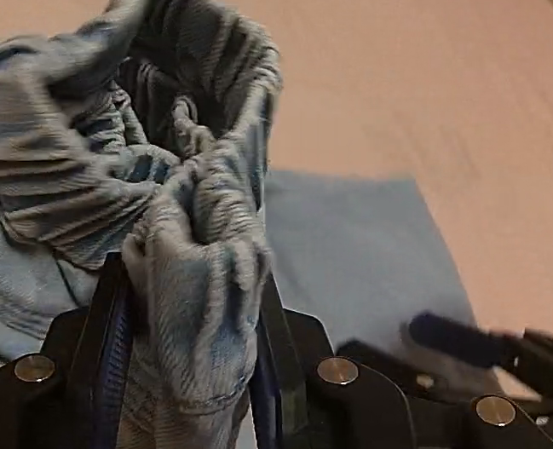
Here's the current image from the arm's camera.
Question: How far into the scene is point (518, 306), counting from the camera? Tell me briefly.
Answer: It's about 14.8 in away.

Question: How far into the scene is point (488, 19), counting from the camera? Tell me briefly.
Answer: It's about 25.1 in away.

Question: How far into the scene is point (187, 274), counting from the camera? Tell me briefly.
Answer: It's about 3.7 in away.

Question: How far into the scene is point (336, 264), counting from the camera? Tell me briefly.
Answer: It's about 12.7 in away.

